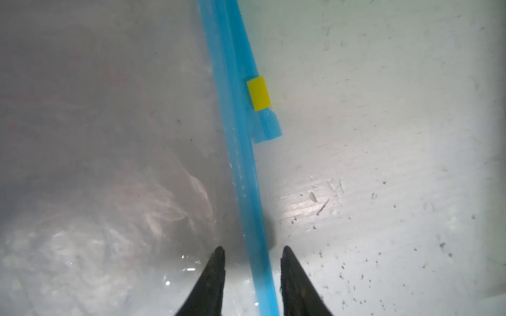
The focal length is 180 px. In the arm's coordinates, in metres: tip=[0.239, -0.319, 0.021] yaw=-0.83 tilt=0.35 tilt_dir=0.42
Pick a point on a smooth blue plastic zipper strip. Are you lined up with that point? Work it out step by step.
Smooth blue plastic zipper strip: at (248, 125)
Going straight down, the gripper lands at: (250, 244)
Error right in the image ~ -0.001 m
Error up in the image ~ 0.064 m
Image right, in the arm's axes = (cos(yaw), sin(yaw)) = (cos(-0.83), sin(-0.83)) = (0.675, -0.738)
Image up, in the arm's axes = (-sin(yaw), cos(yaw)) = (0.738, 0.675)
Move = error right * image right + error up * image up = -0.001 * (0.675, -0.738) + 0.064 * (0.738, 0.675) = (0.047, 0.044) m
New position = tip + move = (0.239, -0.319) + (0.047, 0.044) = (0.286, -0.275) m
Distance to move = sqrt(0.047**2 + 0.044**2) = 0.064 m
Lined up (within 0.02 m)? 0.064 >= 0.02, so no
